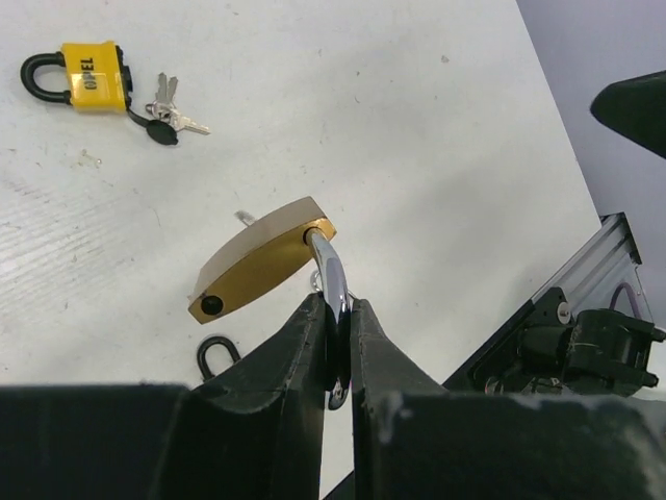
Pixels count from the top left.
Give me the range from the camera to the spot at pixel (x=596, y=264). (in mm) No need to be exact. Number only. 649
Please report the distance between the lens and the spot at pixel (x=290, y=77). (in mm) No need to be exact. Number only. 431
Between the spot at pixel (x=289, y=218) and the spot at pixel (x=240, y=24), what's the distance, in mm? No need to be exact. Number only. 302
